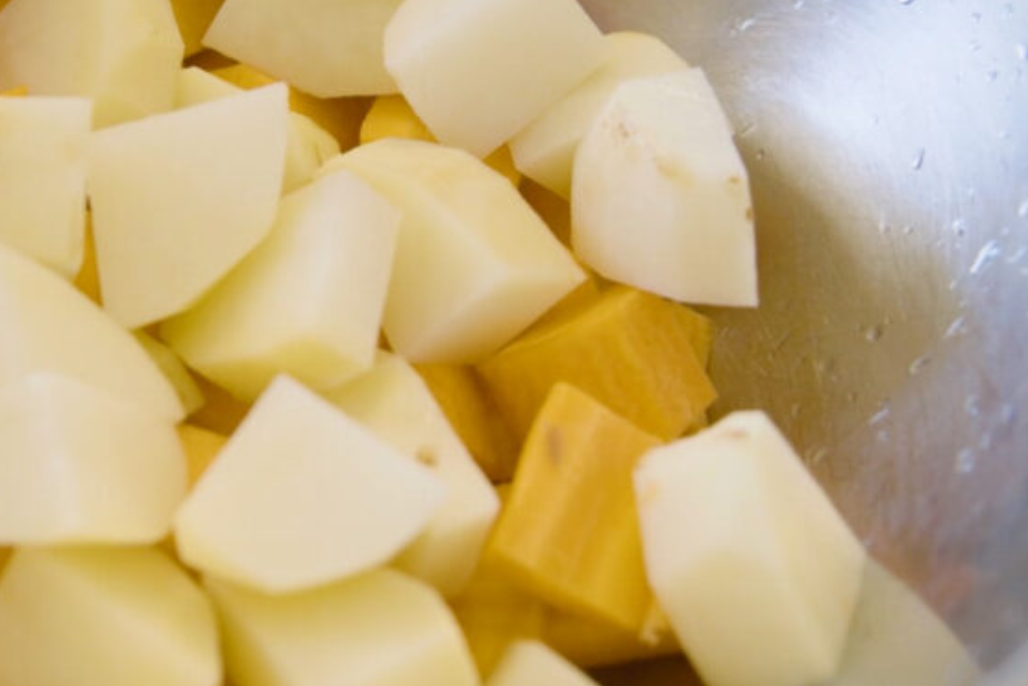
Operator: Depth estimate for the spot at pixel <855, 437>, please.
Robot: It's roughly 13.5 inches from the lens.
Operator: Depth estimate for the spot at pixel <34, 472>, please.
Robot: It's roughly 11.4 inches from the lens.
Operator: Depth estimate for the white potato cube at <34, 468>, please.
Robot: It's roughly 11.4 inches from the lens.
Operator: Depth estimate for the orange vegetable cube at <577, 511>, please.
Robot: It's roughly 12.3 inches from the lens.
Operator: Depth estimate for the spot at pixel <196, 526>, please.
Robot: It's roughly 11.5 inches from the lens.
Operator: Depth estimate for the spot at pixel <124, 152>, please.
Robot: It's roughly 13.3 inches from the lens.
